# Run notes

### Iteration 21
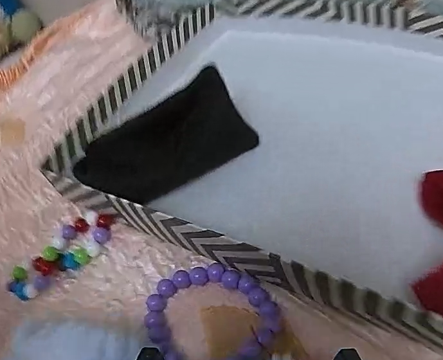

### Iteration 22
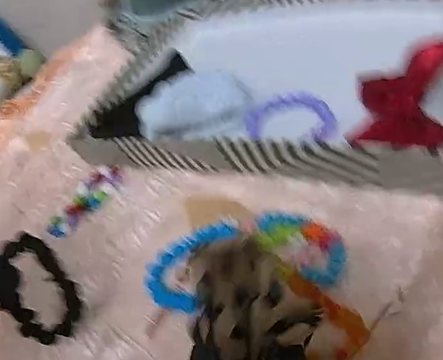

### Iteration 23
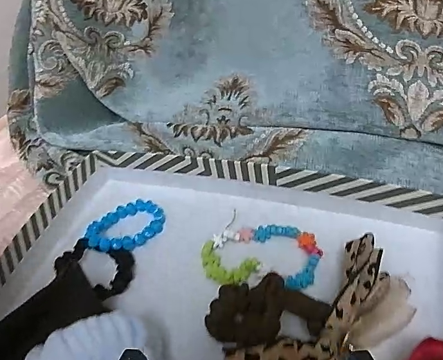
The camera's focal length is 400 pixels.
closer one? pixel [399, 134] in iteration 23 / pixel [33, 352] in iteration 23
The closer one is pixel [33, 352] in iteration 23.
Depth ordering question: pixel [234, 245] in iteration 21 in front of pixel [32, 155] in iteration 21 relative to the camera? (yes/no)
Yes
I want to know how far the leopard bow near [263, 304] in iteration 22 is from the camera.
Roughly 4.6 inches from the viewpoint.
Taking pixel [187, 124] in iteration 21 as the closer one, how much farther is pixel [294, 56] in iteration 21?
About 3.4 inches.
